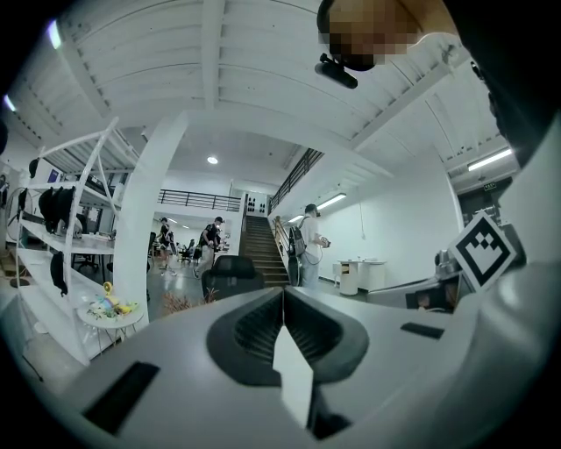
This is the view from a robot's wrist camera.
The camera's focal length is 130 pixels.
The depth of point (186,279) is 2.76 m.
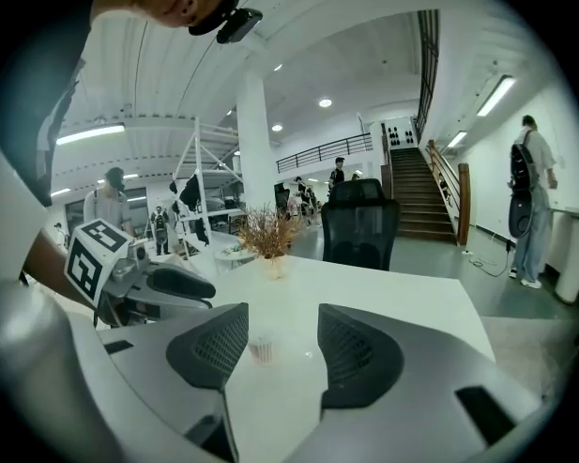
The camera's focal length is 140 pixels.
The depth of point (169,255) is 1.19 m.
